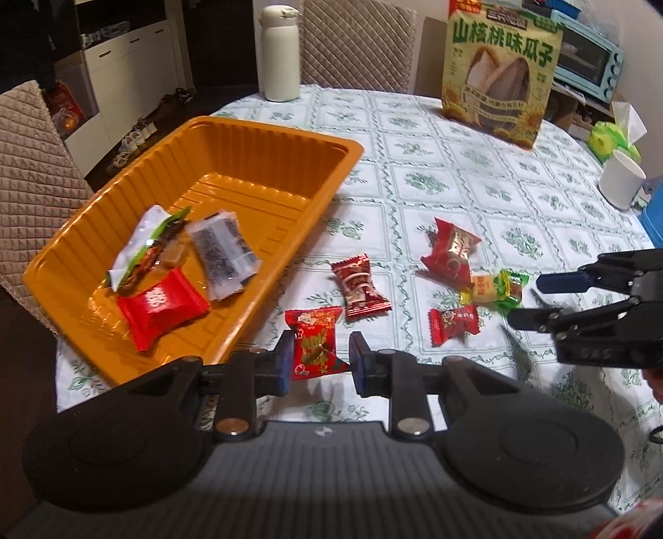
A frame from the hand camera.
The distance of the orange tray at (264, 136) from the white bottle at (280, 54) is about 27.1cm.
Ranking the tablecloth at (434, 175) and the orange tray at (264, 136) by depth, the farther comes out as the tablecloth.
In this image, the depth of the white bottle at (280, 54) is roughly 44.4cm.
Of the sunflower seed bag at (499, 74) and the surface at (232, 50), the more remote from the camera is the surface at (232, 50).
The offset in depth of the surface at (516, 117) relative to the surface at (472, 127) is -6.4cm.
